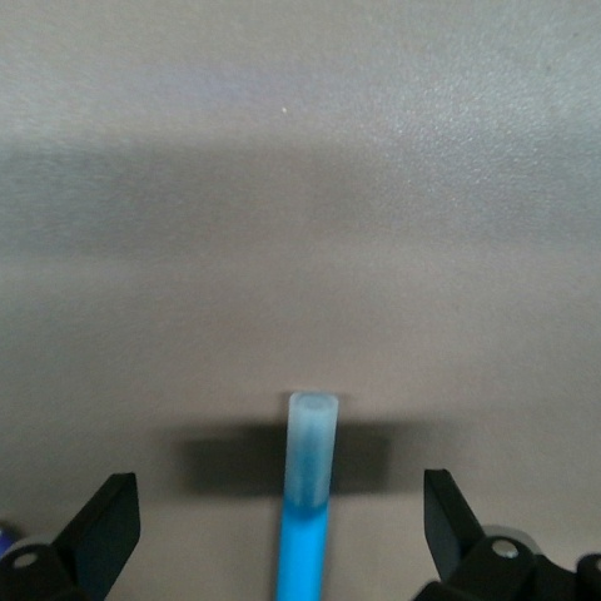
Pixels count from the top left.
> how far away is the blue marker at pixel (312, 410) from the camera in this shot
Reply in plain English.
Its depth is about 15 cm.
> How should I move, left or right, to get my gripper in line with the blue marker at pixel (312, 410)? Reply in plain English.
Going by the photo, right.
